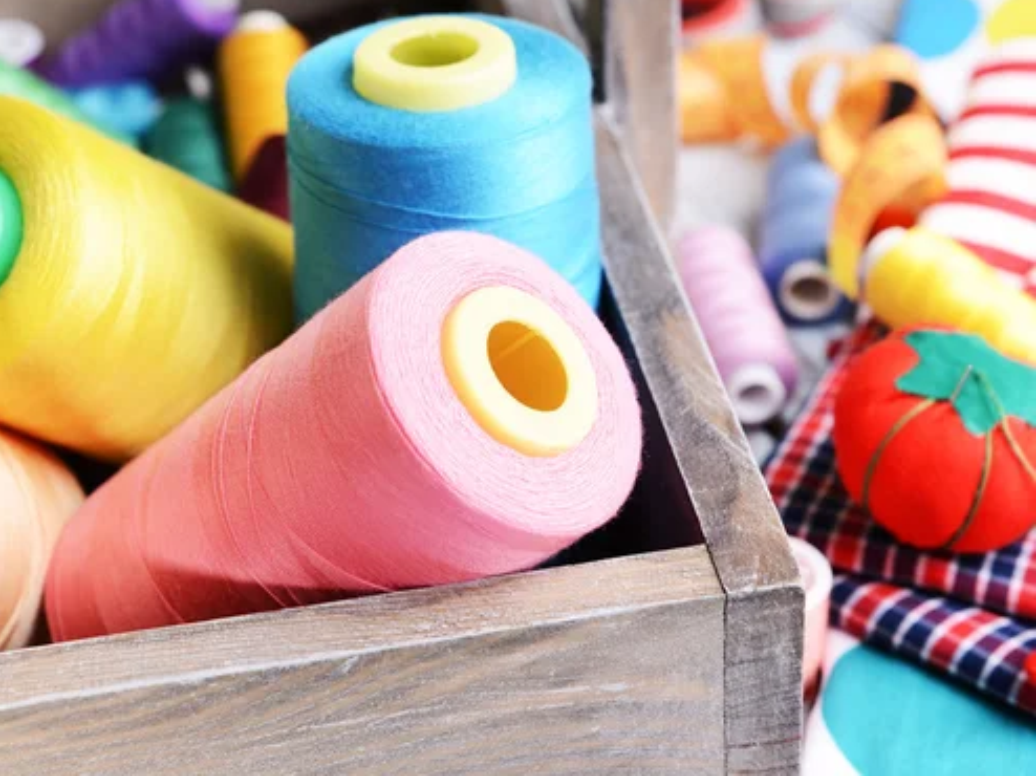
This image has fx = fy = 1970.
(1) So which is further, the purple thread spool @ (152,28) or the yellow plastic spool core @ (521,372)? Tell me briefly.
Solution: The purple thread spool sits farther back.
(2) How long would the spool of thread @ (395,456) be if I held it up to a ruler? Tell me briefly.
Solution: Around 10.3 cm, longest side.
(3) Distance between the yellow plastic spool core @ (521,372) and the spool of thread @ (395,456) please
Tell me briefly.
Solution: Roughly 4.3 cm.
